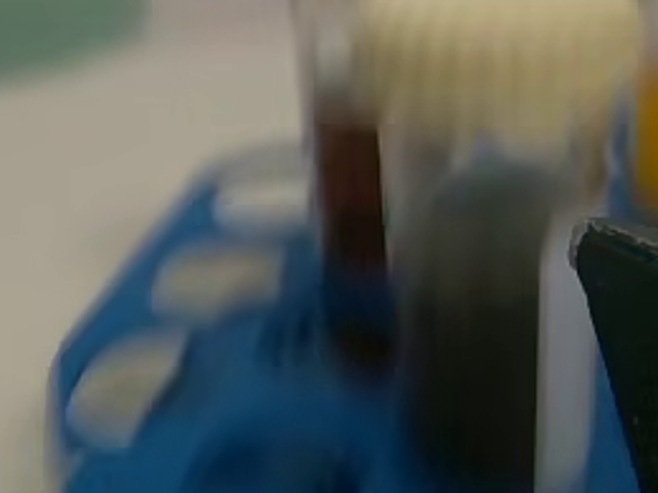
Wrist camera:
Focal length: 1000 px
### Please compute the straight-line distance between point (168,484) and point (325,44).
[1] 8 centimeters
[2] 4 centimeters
1

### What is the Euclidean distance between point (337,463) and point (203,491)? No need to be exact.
2 centimeters

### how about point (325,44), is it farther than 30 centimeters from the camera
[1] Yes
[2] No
2

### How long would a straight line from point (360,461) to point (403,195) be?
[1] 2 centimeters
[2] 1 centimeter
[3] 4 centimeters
3

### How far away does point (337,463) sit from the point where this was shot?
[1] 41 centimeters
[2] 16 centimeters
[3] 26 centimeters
2

